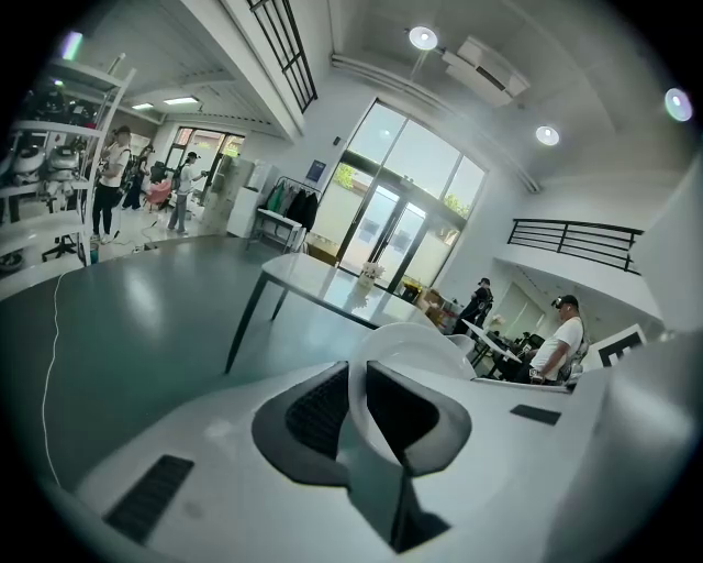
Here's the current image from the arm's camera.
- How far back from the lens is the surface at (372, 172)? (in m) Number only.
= 3.43
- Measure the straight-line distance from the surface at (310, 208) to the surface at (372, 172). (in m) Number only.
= 1.74
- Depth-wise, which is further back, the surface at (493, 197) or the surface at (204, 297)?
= surface at (493, 197)
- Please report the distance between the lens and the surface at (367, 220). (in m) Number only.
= 3.78
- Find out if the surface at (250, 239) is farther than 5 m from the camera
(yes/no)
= No
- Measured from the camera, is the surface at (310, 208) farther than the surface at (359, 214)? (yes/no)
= No
